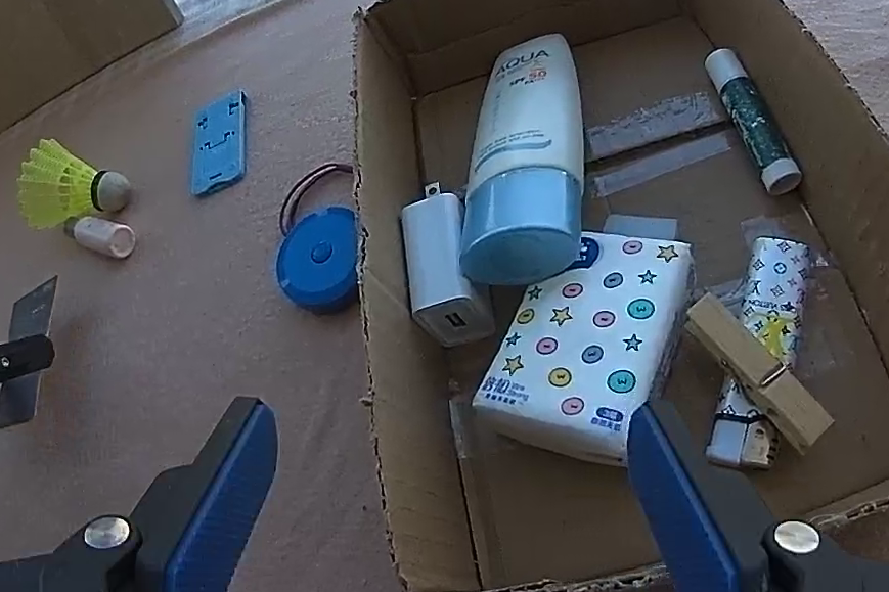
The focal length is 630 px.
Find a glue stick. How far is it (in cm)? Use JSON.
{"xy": [754, 123], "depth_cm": 23.1}
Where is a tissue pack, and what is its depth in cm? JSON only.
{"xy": [590, 343], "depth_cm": 19.0}
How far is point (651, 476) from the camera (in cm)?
9.8
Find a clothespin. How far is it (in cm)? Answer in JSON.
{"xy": [759, 373], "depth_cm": 17.3}
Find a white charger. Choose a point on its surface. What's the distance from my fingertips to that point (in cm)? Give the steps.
Where the fingertips would meet: pixel (454, 418), depth ~ 12.9 cm
White charger: pixel (442, 271), depth ~ 22.1 cm
Forward = object depth - fingertip depth = 22.1 - 12.9 = 9.2 cm
Right of the fingertips ~ -0.3 cm
Down from the fingertips ~ -2.7 cm
Straight-line distance = sqrt(forward**2 + right**2 + down**2) = sqrt(9.2**2 + (-0.3)**2 + (-2.7)**2) = 9.6 cm
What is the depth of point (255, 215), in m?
0.33
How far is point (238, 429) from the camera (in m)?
0.10
